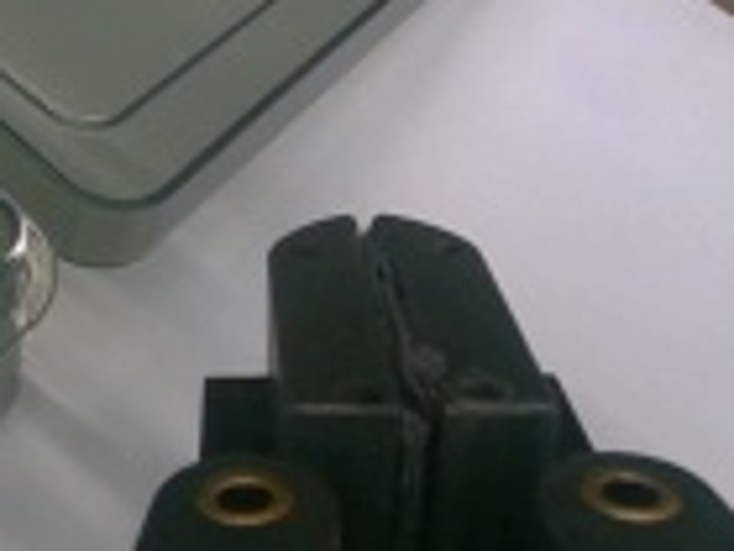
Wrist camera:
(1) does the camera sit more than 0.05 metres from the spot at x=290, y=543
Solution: Yep
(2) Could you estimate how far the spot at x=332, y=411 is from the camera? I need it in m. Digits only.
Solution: 0.078
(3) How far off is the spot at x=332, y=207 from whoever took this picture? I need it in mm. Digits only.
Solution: 152
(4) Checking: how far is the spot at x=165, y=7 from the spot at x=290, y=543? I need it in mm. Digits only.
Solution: 107
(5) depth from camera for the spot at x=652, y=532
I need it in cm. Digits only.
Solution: 6.9
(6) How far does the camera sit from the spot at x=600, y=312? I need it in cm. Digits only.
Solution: 15.6
